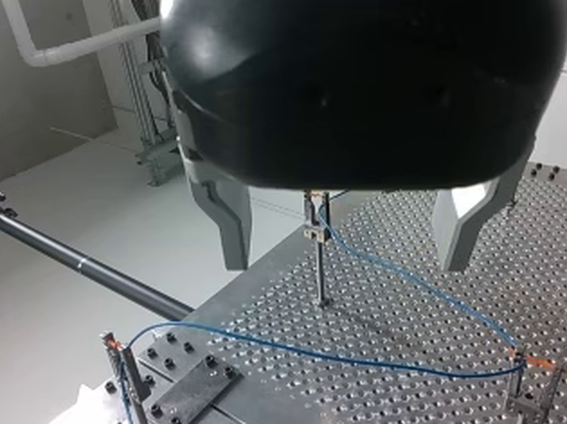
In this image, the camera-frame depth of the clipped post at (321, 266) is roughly 676 millimetres.
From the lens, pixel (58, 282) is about 1947 millimetres away.
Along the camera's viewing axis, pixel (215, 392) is 592 millimetres out.
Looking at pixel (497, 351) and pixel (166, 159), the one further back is pixel (166, 159).
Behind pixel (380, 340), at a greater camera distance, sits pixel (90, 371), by 939 millimetres.
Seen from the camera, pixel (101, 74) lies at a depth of 2933 millimetres.
